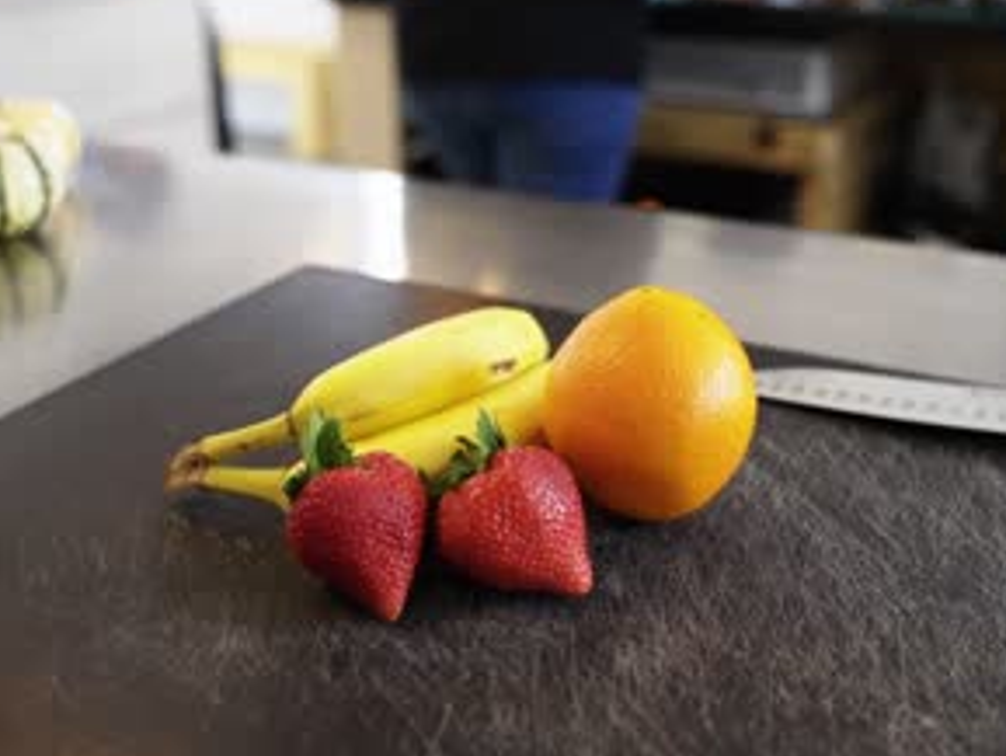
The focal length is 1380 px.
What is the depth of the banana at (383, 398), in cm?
74.4
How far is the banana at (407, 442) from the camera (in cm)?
73.8
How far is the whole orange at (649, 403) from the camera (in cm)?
68.9
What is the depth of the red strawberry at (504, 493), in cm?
64.4
